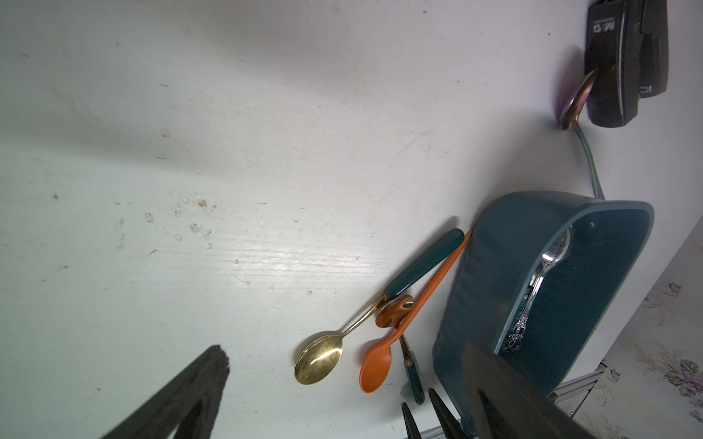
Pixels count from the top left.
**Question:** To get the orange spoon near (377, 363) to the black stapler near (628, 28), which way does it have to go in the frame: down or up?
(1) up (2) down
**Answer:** (1)

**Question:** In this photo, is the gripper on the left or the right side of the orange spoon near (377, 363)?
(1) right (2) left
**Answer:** (2)

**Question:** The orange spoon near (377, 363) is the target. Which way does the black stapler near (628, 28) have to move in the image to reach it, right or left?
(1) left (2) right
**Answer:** (1)

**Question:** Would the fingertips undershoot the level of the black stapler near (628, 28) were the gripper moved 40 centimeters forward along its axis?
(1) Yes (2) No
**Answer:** (2)

